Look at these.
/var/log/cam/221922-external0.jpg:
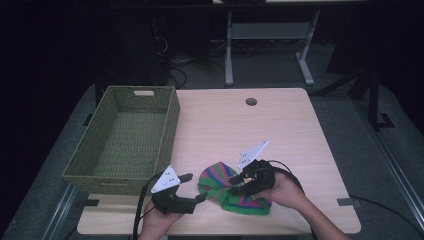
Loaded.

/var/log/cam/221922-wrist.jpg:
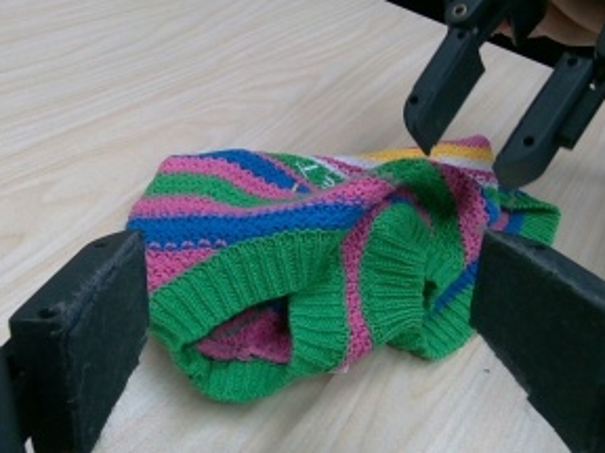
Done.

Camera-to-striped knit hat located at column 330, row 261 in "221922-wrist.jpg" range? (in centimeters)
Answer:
Roughly 17.3 cm.
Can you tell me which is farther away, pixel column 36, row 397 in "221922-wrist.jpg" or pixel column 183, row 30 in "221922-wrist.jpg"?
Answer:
That's pixel column 183, row 30 in "221922-wrist.jpg".
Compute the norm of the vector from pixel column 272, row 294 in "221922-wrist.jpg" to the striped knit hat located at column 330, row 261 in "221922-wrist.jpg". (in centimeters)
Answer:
Straight line: 2.6 cm.
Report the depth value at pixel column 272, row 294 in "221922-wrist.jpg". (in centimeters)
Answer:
16.3 cm, roughly.
